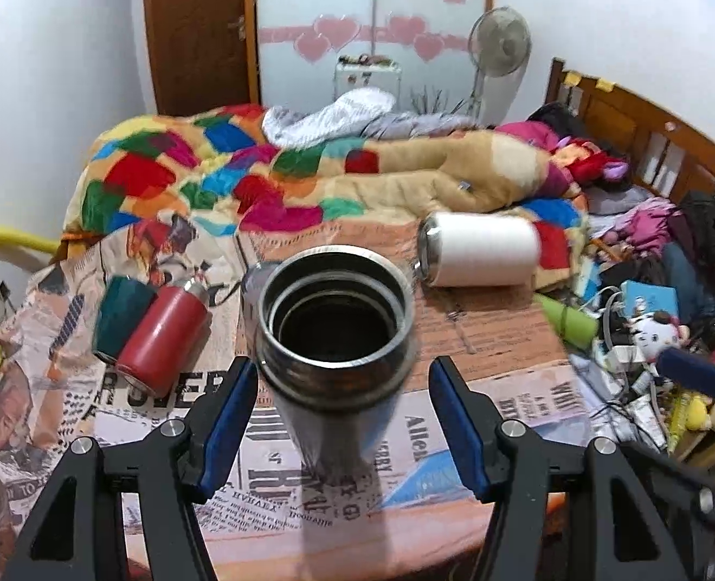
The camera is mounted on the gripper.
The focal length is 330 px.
Prompt: Can you see whether the point at (180,227) or the red bottle seen at (161,337) is farther from the camera?
Response: The point at (180,227).

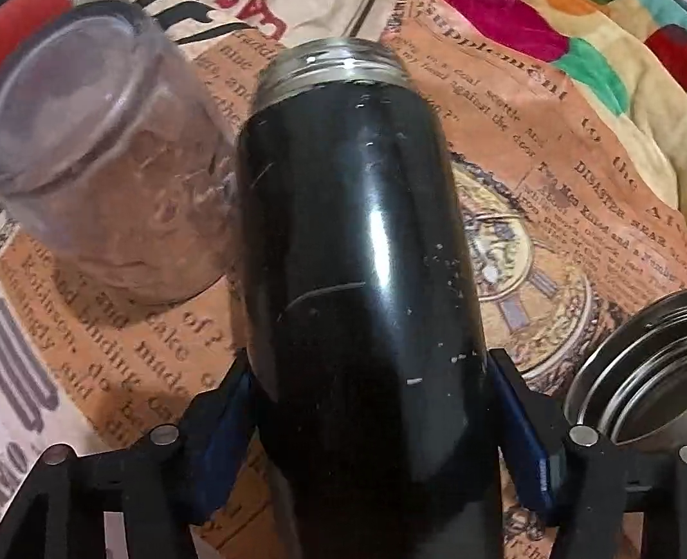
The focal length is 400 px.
Prompt: Can you see whether the black cup seen at (362,270) or the point at (469,38) is farther from the camera?
Response: The point at (469,38).

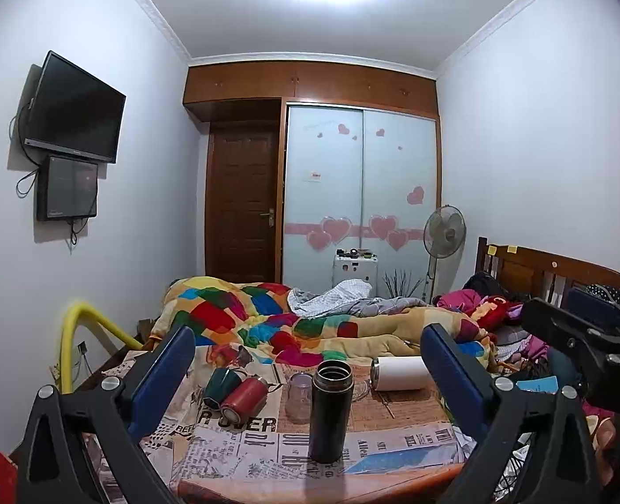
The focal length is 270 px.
Prompt: Can you see whether the red cup seen at (243,399) or the black cup seen at (330,410) is farther from the camera?
Response: The red cup.

